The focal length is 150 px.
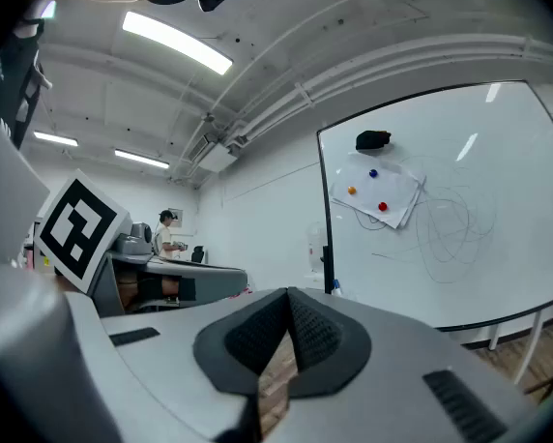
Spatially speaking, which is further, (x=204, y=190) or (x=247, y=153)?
(x=204, y=190)

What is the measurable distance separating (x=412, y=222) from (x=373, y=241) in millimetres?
147

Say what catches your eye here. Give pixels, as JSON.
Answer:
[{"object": "whiteboard", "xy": [460, 212]}]

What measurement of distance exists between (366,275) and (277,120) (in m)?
2.06

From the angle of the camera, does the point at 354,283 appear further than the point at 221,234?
No

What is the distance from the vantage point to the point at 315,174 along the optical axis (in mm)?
1731

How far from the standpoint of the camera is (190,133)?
2.79 meters

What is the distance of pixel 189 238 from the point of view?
15.017ft

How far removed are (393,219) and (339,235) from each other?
8.30 inches

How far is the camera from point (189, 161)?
10.339 ft

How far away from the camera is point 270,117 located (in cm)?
179.2

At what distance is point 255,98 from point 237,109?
1.920 feet

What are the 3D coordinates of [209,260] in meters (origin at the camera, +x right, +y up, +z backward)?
(-1.818, -1.057, -3.732)

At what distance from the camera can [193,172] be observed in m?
3.91

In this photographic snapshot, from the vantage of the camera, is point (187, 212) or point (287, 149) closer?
point (287, 149)

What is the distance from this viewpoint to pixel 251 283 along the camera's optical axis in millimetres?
2403

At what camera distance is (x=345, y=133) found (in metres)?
0.55

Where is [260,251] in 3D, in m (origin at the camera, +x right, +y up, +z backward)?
(-0.258, -0.473, -2.316)
